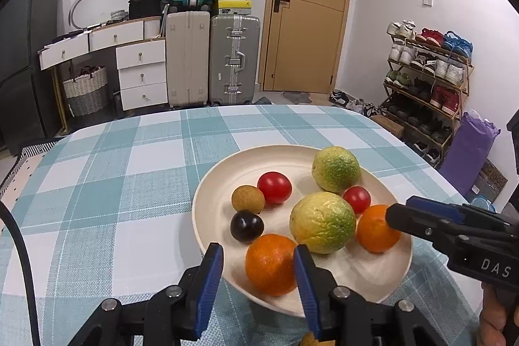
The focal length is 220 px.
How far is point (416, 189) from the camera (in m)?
0.306
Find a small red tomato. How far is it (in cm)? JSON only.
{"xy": [273, 185], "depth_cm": 22.6}
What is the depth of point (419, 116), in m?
1.431
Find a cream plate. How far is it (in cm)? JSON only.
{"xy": [373, 275], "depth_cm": 17.8}
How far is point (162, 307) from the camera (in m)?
0.065
